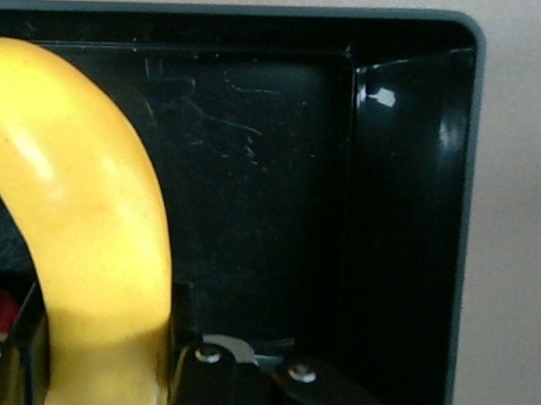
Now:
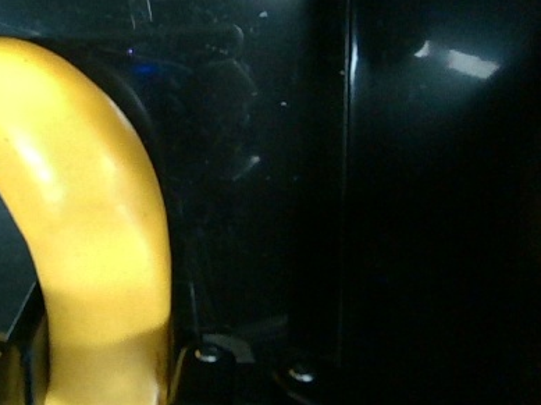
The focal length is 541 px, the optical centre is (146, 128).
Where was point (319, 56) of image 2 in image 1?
[328, 130]
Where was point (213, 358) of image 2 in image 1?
on the gripper
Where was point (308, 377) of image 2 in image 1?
on the gripper
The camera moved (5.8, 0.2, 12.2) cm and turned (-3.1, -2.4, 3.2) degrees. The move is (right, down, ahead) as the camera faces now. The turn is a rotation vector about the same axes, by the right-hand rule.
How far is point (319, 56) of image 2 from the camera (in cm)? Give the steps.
Same point in image 1: (328, 130)
Lens distortion: small
Without the rotation = (328, 130) rotated by (3.1, 2.4, -3.2) degrees = (353, 90)
Disparity in x = 353 - 319 = 34 px
Pixels from centre = 353 - 146 = 207 px
Depth = (focal length × move right - pixels from centre × move ahead) / disparity = (541 × 5.8 - 207 × 12.2) / 34 = (3137.8 - 2525.4) / 34 = 612.4 / 34 = 18.0 cm
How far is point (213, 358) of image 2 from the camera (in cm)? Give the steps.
Same point in image 1: it moves with the camera, so can't triangulate
Estimated depth ≈ 11.7 cm
